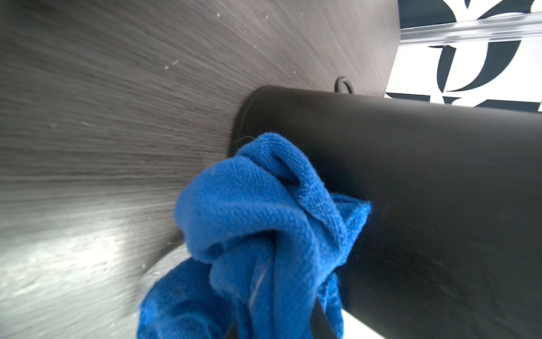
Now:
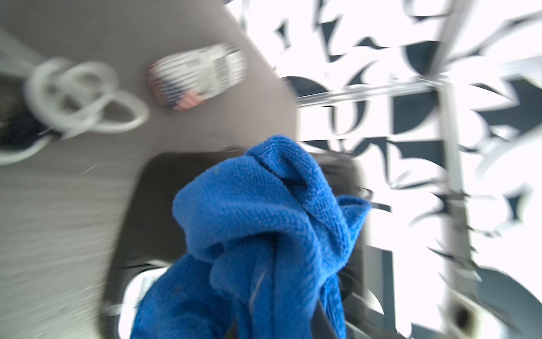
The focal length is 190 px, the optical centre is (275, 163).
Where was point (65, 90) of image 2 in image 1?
out of view
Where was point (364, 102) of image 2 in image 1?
[508, 45]
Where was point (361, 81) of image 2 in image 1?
[520, 8]
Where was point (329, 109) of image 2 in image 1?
[443, 51]
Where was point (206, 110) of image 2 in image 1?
[318, 11]
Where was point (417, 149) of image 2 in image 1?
out of view
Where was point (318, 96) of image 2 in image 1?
[433, 29]
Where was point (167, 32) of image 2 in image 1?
out of view
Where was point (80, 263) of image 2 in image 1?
[164, 212]
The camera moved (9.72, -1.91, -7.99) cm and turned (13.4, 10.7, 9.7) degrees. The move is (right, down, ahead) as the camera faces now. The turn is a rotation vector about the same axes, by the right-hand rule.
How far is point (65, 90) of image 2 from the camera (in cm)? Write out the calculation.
In image 1: out of view, so can't triangulate
Depth by eye ≈ 14.7 cm
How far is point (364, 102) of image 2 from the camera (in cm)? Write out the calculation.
In image 1: (508, 45)
Lens distortion: small, but non-square pixels can throw off triangulation
Depth by eye ≈ 66.6 cm
